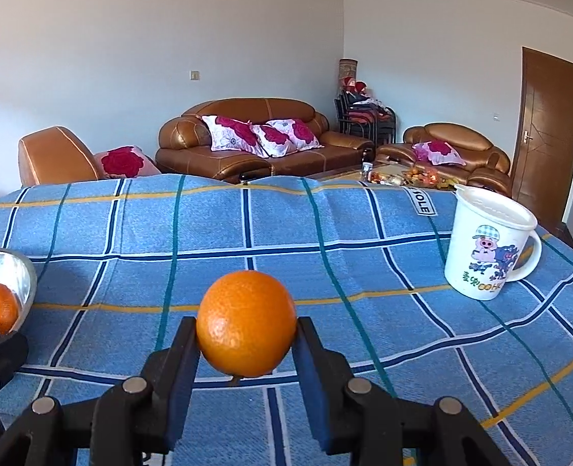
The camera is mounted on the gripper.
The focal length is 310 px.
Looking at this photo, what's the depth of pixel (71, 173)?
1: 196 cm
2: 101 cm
2
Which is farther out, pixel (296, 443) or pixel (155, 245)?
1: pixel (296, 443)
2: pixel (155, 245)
2
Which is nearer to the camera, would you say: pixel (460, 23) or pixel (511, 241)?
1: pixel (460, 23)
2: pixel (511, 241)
2
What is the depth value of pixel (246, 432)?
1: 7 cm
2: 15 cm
2
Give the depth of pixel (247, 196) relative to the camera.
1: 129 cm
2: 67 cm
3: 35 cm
3
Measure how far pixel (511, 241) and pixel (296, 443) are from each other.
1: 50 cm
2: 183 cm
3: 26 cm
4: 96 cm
3
